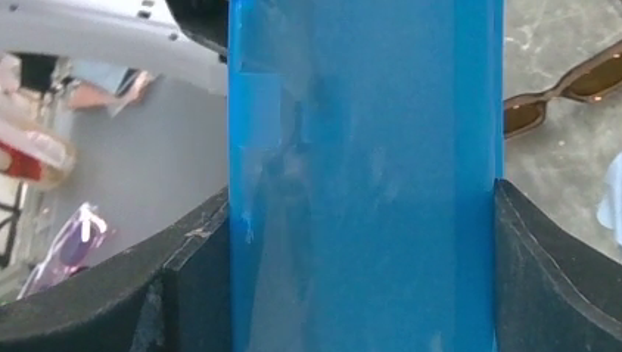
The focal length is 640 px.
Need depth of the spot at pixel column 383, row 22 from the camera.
About 11.8 centimetres

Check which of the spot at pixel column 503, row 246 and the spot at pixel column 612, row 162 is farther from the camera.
The spot at pixel column 612, row 162

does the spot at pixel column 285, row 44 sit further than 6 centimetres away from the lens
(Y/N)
Y

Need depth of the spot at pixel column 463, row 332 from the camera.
About 12.0 centimetres

